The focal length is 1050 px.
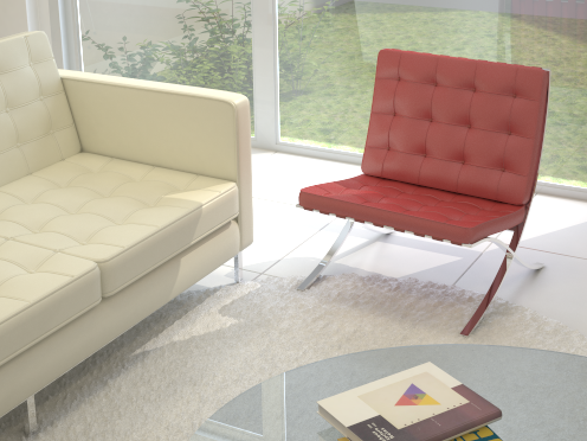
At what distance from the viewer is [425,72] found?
13.1ft

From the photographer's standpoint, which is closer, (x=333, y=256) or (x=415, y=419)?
(x=415, y=419)

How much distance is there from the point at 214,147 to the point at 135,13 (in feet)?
7.05

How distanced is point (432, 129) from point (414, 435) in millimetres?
1931

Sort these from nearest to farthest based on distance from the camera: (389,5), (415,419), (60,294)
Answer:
1. (415,419)
2. (60,294)
3. (389,5)

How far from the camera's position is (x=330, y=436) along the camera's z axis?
2366 millimetres

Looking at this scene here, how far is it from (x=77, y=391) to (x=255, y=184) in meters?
1.93

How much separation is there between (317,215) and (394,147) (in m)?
0.70

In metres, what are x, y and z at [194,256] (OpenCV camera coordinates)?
(-0.34, 0.12, 3.63)

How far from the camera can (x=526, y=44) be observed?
4673 mm

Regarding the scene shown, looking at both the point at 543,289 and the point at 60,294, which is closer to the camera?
the point at 60,294

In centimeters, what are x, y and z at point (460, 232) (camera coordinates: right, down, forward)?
(55, 4, 348)

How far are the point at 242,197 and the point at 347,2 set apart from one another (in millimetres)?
1600

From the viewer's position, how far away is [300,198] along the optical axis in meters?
3.82

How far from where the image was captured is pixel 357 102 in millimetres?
5195

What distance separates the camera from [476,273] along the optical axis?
4.09 m

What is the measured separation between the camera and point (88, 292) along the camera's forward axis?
10.3 feet

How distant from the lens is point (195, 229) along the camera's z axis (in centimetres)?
358

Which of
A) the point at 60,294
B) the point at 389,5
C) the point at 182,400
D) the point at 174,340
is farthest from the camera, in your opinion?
the point at 389,5

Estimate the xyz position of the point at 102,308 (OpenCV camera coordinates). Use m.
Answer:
(-0.58, 0.26, 3.23)

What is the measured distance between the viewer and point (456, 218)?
11.9 ft

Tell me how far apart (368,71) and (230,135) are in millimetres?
1535
